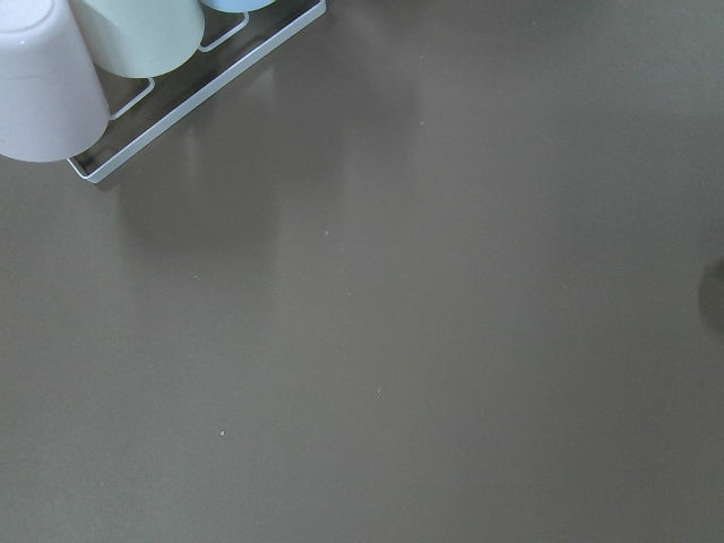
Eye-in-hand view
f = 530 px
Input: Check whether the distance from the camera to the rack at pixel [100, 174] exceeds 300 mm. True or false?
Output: True.
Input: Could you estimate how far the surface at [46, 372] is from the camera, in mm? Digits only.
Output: 388
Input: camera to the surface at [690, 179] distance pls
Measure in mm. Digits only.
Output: 402
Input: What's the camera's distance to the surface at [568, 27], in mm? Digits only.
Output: 410
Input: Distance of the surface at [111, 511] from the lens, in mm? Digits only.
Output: 380
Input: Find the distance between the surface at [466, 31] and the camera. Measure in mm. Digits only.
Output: 410
